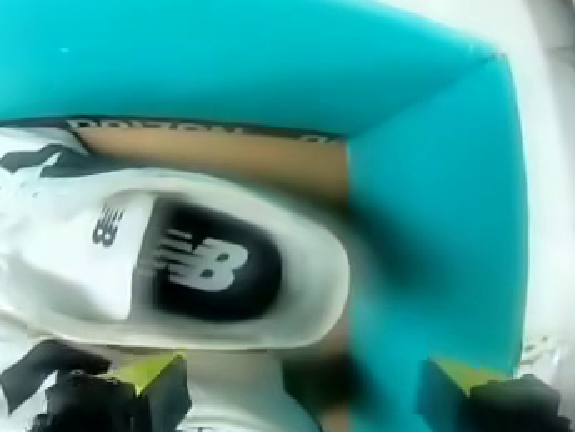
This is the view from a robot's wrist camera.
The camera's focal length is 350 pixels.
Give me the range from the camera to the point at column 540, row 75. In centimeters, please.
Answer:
It's about 148.9 cm away.
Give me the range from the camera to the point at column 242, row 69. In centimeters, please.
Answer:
It's about 13.7 cm away.
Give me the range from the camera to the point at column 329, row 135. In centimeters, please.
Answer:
It's about 23.0 cm away.
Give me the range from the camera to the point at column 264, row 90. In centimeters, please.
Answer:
It's about 16.0 cm away.
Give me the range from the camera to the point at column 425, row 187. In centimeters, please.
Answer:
It's about 16.3 cm away.
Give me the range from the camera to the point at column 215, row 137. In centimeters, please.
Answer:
It's about 22.4 cm away.
